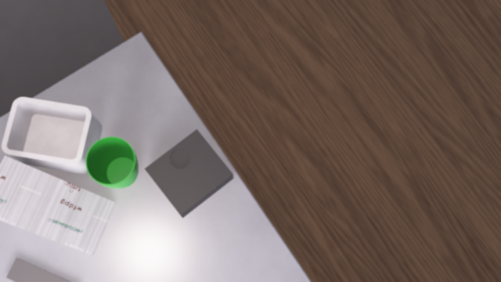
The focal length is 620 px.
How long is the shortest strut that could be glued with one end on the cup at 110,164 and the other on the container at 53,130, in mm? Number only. 11
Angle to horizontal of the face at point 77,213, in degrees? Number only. 30
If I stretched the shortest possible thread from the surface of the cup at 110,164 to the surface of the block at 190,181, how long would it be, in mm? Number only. 8
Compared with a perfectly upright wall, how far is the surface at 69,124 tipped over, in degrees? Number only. 90
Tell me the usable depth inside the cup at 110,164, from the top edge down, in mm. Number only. 83
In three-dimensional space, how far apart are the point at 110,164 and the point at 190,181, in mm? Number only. 135
